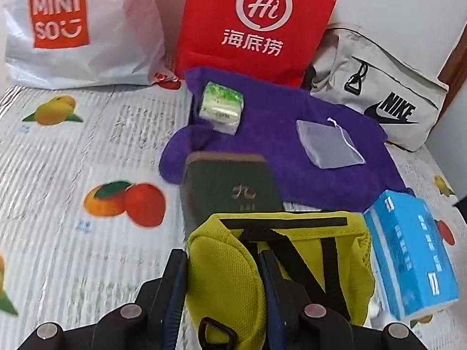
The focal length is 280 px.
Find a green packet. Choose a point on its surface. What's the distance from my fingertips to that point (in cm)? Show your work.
Where the fingertips would meet: at (221, 259), depth ≈ 13.1 cm
Green packet: at (222, 105), depth ≈ 36.7 cm
Forward = object depth − fingertip depth = 36.7 − 13.1 = 23.6 cm
Right of the fingertips ≈ 0.1 cm
Down from the fingertips ≈ -14.4 cm
Total distance = √(forward² + right² + down²) = √(23.6² + 0.1² + (-14.4)²) = 27.6 cm
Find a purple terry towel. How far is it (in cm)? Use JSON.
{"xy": [273, 111], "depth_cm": 42.9}
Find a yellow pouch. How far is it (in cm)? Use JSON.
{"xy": [313, 245], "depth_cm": 12.4}
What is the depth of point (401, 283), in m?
0.256
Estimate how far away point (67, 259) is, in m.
0.216
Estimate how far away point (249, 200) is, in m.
0.230
